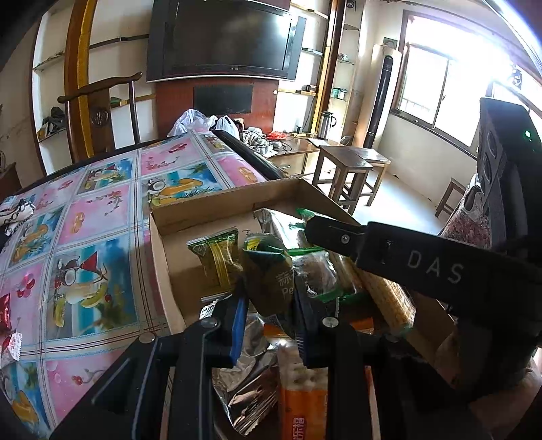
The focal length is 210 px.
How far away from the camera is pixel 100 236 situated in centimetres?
20.8

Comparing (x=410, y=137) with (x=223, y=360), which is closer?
(x=223, y=360)

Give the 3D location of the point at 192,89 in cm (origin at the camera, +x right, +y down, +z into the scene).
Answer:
(-55.8, -100.1, 119.3)

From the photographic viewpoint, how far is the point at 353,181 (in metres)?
1.528

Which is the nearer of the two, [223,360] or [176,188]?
[223,360]

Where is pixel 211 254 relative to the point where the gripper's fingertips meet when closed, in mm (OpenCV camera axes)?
(-52, -11, 49)

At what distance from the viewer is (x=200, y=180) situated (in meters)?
0.329

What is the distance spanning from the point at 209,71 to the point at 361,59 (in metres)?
1.854

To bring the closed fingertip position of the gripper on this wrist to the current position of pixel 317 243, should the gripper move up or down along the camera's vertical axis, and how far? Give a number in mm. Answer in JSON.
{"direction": "up", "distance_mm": 25}

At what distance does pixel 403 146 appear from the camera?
88.42 inches

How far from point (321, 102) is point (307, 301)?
7.713 feet

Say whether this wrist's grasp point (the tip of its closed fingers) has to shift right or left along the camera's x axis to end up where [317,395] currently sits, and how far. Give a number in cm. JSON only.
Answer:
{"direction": "right", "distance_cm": 2.5}

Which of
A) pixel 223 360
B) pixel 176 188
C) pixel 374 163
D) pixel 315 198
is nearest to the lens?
pixel 223 360

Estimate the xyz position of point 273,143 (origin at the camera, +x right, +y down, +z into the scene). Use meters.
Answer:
(0.032, -0.695, 1.607)

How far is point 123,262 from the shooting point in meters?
0.189

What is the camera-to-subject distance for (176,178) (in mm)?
328

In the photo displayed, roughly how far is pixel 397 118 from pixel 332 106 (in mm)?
1038

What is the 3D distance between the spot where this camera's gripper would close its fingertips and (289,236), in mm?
71

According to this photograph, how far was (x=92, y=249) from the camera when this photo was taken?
0.190 m

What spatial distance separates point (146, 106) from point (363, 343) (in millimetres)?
1631

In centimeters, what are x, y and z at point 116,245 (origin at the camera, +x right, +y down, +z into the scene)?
(-18.7, 2.1, 20.4)

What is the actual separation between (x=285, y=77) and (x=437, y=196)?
7.566 feet

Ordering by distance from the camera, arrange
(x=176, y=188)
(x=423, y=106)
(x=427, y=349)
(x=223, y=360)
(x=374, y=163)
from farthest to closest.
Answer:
(x=423, y=106)
(x=374, y=163)
(x=176, y=188)
(x=427, y=349)
(x=223, y=360)

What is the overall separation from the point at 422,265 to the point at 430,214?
2.628 m

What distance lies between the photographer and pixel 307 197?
0.281m

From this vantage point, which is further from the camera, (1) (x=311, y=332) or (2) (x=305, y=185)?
(2) (x=305, y=185)

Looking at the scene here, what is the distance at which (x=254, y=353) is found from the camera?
104 millimetres
